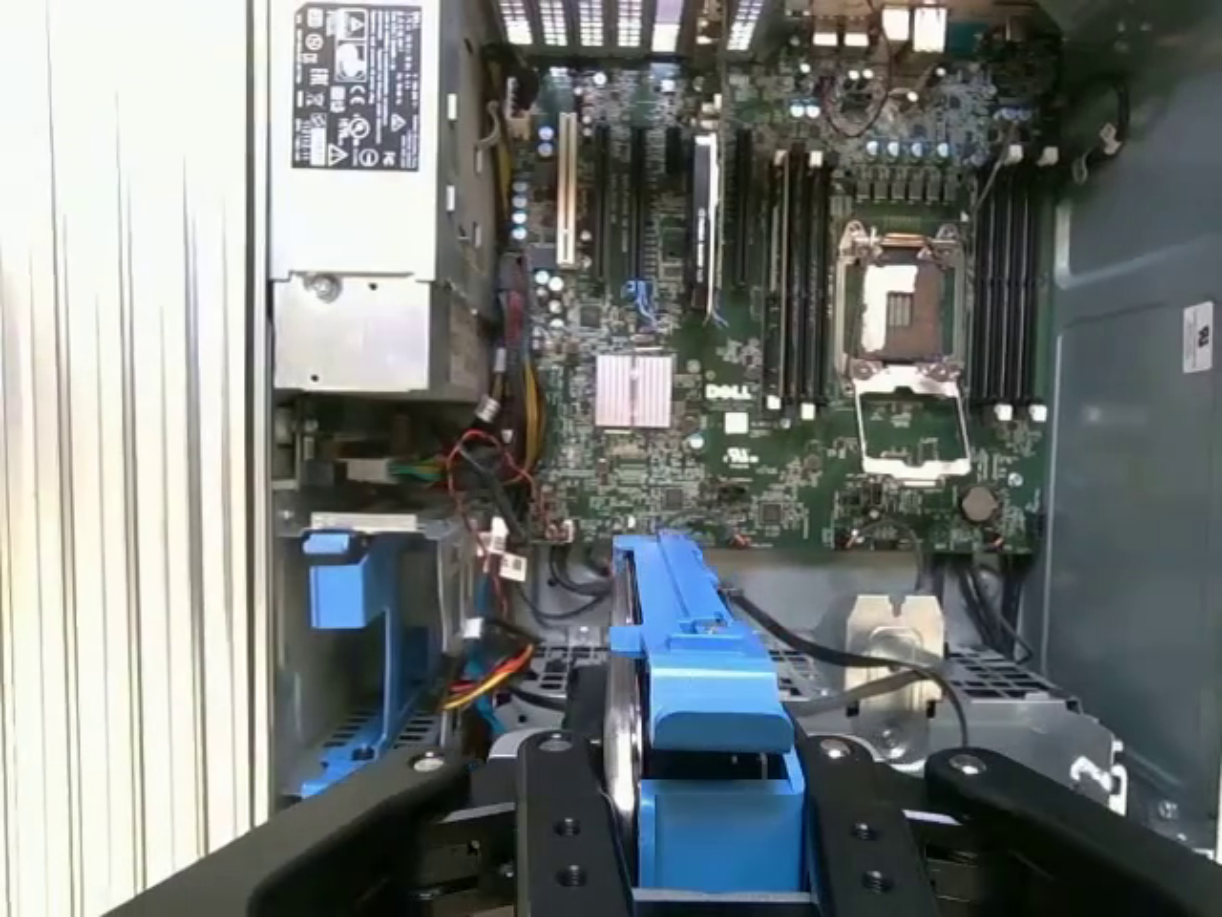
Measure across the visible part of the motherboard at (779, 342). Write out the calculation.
Actual size ~ 29.5 cm
Edge pixels: (775, 545), (786, 43)
Apparent size = sqrt((786 - 775)**2 + (545 - 43)**2) = 502 px
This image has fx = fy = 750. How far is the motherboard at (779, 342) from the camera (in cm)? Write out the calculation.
Distance from the camera = focal length * actual size / apparent size = 750 * 29.5 / 502 = 44.1 cm
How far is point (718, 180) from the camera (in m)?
0.369
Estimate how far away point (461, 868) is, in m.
0.094
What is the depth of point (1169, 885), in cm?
7.6
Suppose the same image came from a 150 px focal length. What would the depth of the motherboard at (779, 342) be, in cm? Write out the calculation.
Distance from the camera = focal length * actual size / apparent size = 150 * 29.5 / 502 = 8.8 cm
